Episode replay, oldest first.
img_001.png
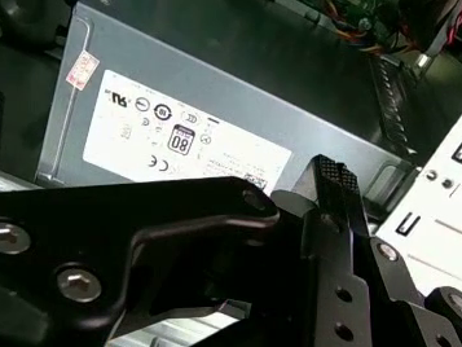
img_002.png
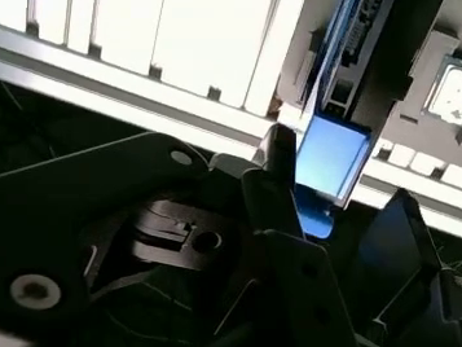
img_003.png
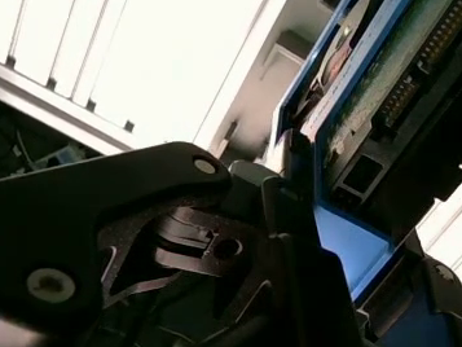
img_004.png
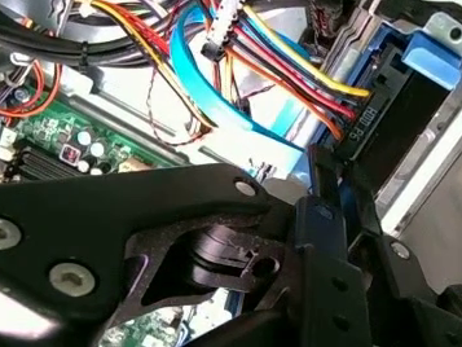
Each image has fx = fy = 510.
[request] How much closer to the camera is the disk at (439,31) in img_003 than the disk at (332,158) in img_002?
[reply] 6.0cm
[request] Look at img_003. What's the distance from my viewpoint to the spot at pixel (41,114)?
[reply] 52.2cm
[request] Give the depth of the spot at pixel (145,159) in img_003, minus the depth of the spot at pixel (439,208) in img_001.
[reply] -8.6cm
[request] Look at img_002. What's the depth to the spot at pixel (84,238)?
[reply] 8.5cm
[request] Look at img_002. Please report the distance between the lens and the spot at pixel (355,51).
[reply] 16.0cm
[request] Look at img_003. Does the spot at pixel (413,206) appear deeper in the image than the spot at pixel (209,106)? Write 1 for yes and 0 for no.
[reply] 0
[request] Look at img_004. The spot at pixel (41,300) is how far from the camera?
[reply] 6.8cm
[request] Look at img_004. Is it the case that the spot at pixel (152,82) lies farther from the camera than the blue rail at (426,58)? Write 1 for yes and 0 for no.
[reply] 1
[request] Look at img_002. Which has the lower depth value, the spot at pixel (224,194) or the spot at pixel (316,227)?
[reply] The spot at pixel (224,194)
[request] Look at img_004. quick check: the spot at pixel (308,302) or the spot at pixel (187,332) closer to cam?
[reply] The spot at pixel (308,302)
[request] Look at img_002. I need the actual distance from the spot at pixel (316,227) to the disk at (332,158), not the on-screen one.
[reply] 2.5cm
